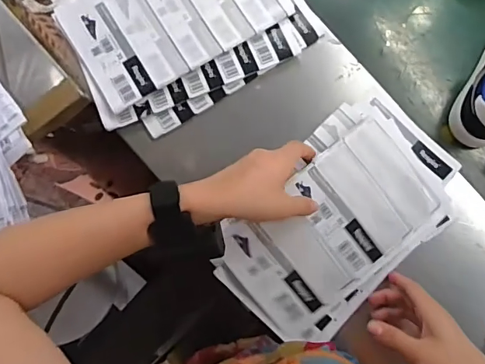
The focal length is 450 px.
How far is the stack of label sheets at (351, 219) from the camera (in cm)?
50.3
